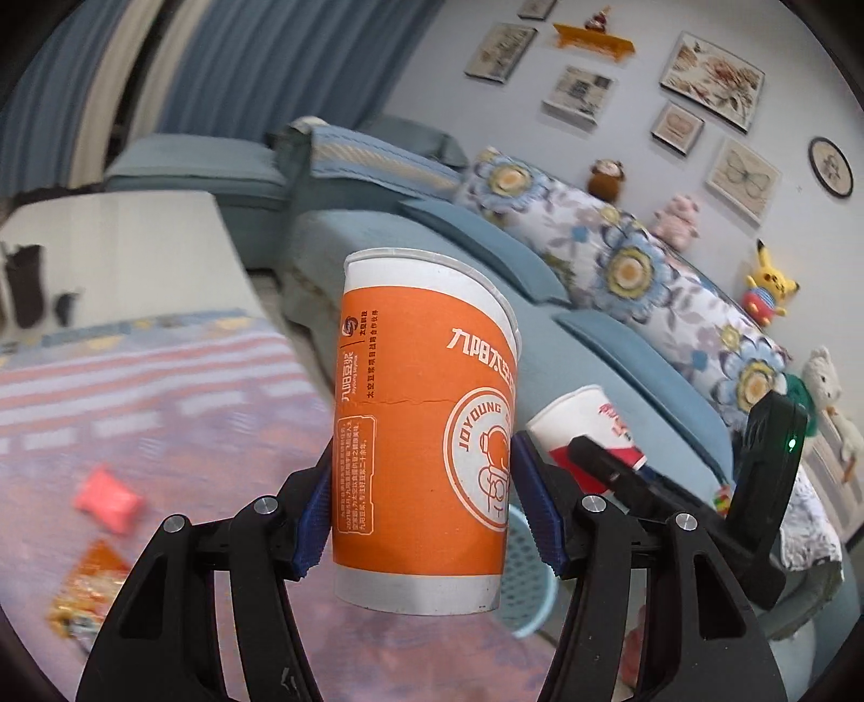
Not the length, the width: how wide is the orange paper cup at (427,354)? Measure in inches. Just the number. 2.1
Depth comparison between the orange paper cup at (427,354) and the red paper cup at (583,413): which is farther? red paper cup
What's the straight distance from the red paper cup at (583,413) over to the orange paper cup at (427,354)? Measure in inches. Just the number. 6.0
